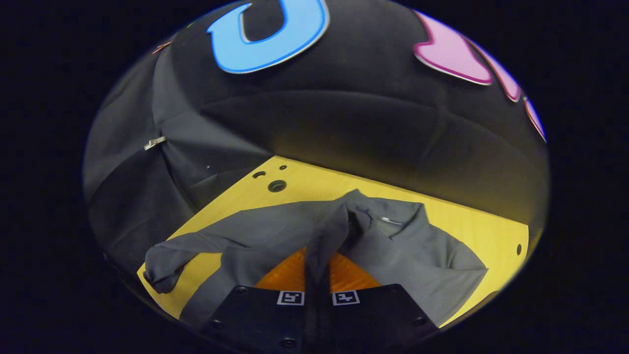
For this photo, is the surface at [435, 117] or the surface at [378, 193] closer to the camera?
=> the surface at [435, 117]
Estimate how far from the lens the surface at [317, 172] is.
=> Estimated at 47.7 centimeters.
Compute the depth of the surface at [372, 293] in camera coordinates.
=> Its depth is about 6.1 centimeters.
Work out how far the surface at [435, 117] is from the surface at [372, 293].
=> approx 26.9 centimeters
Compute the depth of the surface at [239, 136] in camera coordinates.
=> It's 55.5 centimeters away.
